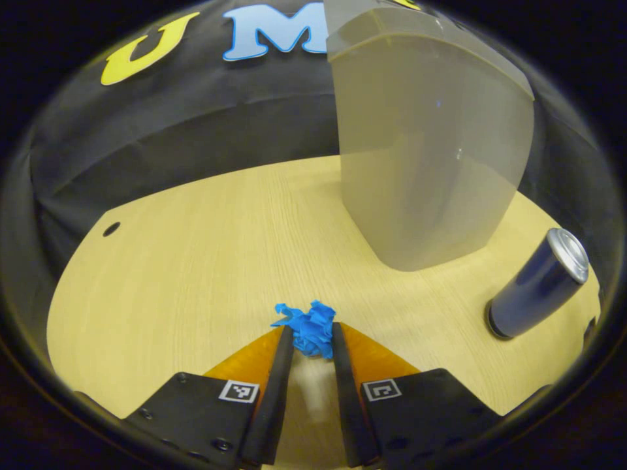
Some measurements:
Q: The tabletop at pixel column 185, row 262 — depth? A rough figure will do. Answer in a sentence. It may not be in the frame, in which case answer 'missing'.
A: The depth of the tabletop at pixel column 185, row 262 is 253 mm.
